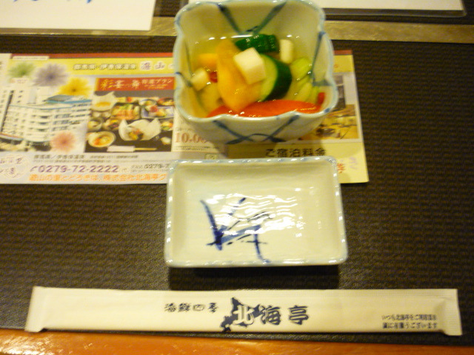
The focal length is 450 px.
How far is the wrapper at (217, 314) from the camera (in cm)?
26.0
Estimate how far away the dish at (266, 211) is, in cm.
27.5
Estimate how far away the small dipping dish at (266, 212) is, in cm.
27.5
